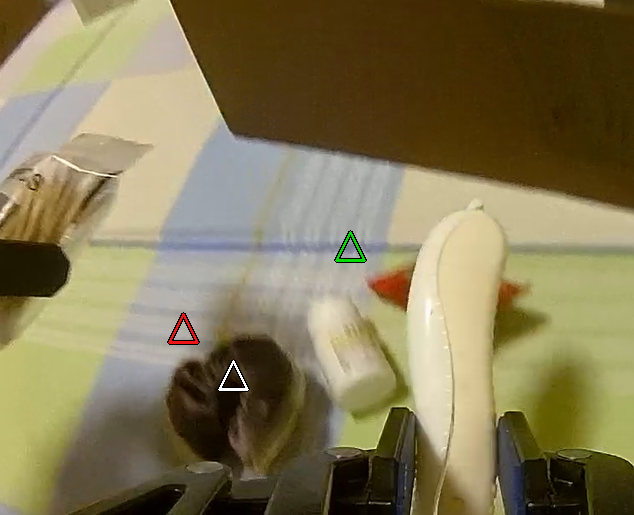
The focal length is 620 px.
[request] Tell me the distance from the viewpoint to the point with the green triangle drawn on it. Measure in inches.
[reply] Approx. 13.2 in.
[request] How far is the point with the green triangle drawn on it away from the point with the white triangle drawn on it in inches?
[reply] Approx. 4.1 in.
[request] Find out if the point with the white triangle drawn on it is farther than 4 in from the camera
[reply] Yes.
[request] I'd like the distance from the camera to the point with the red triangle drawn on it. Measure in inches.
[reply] Approx. 13.3 in.
